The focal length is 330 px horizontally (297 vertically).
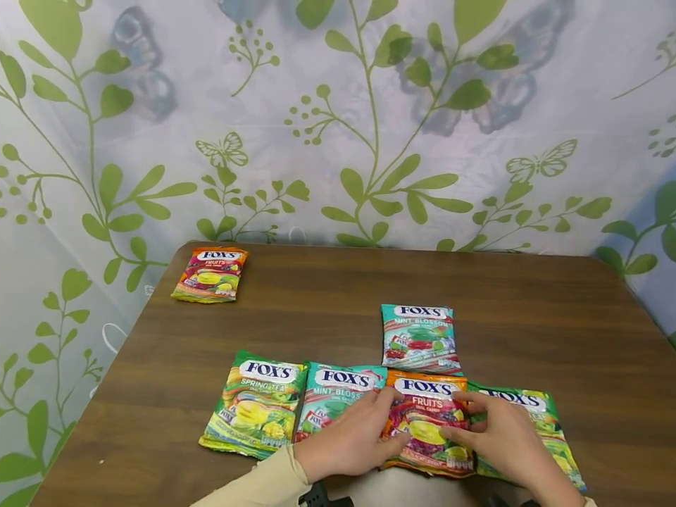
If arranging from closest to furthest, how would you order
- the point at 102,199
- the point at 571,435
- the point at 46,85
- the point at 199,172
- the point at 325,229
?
the point at 46,85
the point at 571,435
the point at 102,199
the point at 199,172
the point at 325,229

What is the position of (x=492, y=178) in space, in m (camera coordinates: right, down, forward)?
(0.288, -0.156, 0.635)

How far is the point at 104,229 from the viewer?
0.622 metres

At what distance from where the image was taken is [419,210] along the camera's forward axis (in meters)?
0.712

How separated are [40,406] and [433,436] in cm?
60.8

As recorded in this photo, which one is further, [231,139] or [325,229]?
[325,229]

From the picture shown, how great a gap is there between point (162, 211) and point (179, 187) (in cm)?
7.1

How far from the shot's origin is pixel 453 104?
21.27 inches

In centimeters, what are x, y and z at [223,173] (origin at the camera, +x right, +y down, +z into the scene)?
(-25.3, -19.5, 71.9)

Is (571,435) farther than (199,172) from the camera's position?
No

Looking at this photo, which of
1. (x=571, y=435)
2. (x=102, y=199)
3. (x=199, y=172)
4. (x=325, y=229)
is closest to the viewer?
(x=571, y=435)

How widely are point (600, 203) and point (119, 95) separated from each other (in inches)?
36.17

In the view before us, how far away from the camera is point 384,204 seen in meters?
0.721

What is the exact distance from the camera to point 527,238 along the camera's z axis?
2.575 feet

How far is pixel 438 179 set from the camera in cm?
64.8

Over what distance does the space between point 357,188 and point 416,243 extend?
0.698 ft

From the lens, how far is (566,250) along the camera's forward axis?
31.59 inches

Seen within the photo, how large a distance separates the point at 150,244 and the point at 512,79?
78.5 cm

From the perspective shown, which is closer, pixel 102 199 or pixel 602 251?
pixel 102 199

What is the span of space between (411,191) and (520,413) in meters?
0.458

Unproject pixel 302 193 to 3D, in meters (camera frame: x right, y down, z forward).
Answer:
(-0.079, -0.149, 0.737)

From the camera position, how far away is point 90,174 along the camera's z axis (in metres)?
0.585

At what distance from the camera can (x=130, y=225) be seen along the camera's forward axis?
687mm
